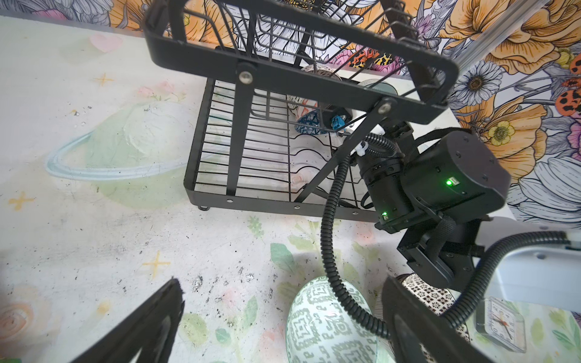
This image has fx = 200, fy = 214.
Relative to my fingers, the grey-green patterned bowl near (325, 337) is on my right.
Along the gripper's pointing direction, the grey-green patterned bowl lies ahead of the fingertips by 9.8 centimeters.
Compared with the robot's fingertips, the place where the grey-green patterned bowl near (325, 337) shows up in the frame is lower.
